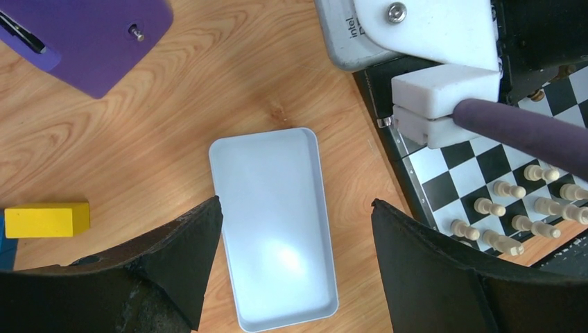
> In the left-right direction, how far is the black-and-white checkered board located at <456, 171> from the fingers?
Right: 15.8 cm
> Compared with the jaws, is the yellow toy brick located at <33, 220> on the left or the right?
Left
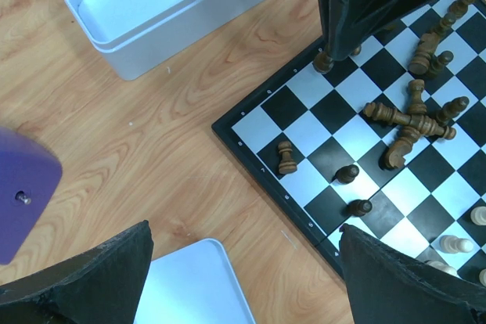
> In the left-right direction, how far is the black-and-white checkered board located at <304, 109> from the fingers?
Right: 5.1 cm
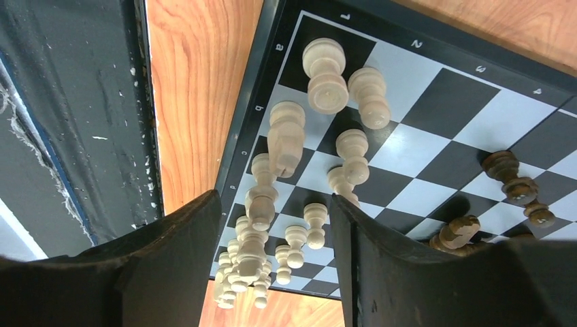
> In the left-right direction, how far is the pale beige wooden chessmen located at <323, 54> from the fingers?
Right: 2.0 cm
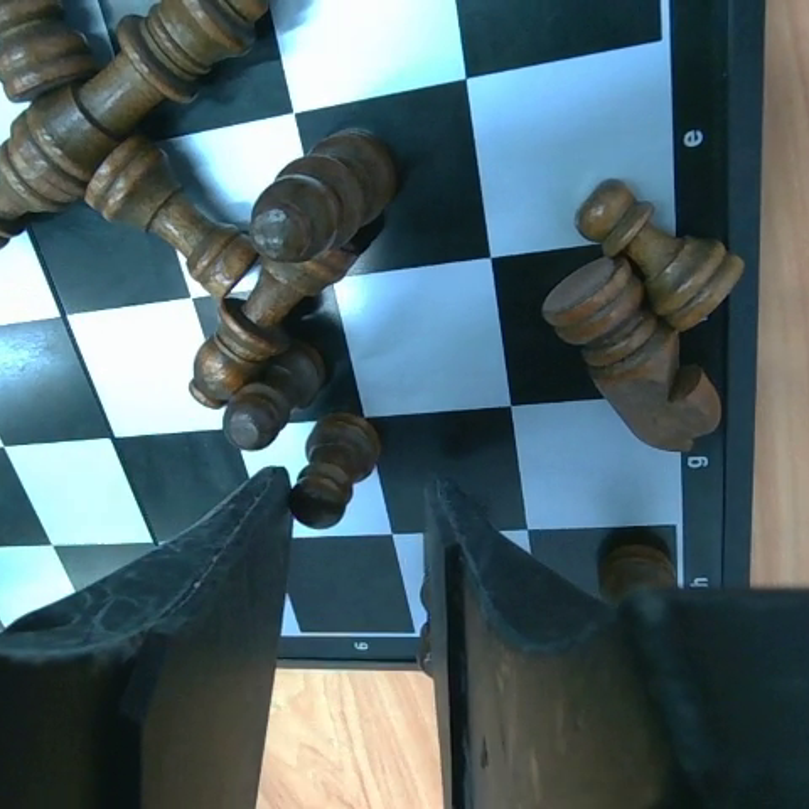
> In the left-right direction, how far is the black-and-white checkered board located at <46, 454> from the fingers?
Left: 7.9 cm
